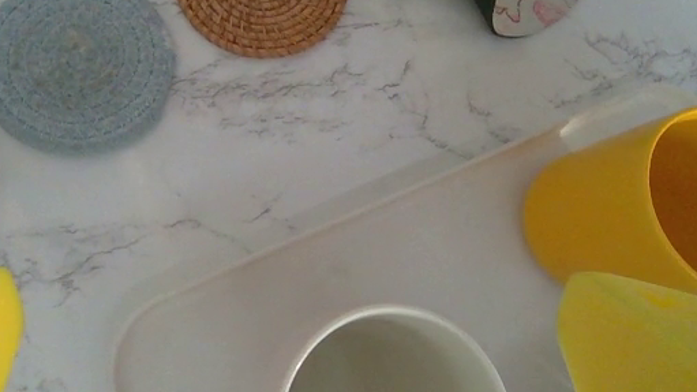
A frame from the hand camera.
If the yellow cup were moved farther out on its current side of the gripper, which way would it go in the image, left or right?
Right.

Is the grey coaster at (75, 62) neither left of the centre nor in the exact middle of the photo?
No.

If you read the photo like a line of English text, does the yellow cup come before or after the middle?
After.

